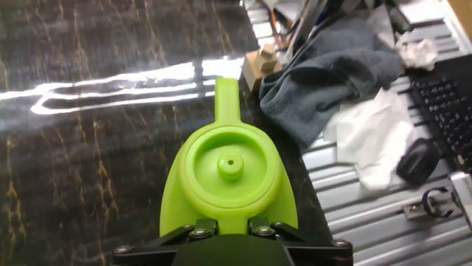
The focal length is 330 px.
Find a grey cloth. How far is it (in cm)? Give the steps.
Pixel: (344, 63)
Edges: (302, 46), (343, 100)
Span in the image = sqrt((343 - 302)**2 + (100 - 46)**2) = 68 px
Actual span ~ 14.0 cm
Distance = focal length * actual span / span in the image = 330 * 14.0 / 68 = 67.9 cm
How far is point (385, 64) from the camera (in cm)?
70.9
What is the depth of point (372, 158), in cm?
66.9
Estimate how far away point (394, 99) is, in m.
0.742
